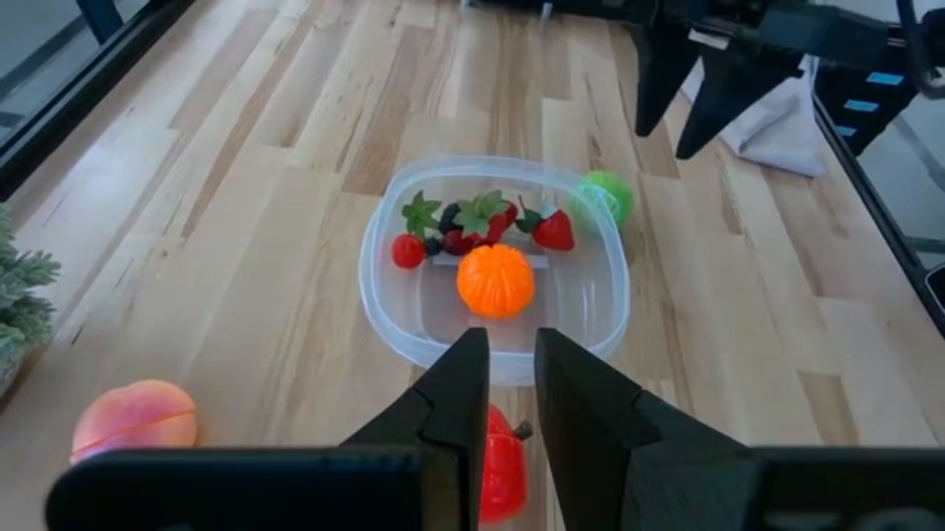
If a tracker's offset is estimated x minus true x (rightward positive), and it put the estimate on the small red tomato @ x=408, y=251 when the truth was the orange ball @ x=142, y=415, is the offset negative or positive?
positive

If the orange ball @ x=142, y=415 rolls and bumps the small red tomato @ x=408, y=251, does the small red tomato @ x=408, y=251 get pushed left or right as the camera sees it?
right

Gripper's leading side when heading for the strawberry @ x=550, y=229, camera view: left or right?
right

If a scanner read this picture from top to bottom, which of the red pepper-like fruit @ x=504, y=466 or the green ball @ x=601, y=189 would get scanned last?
the red pepper-like fruit

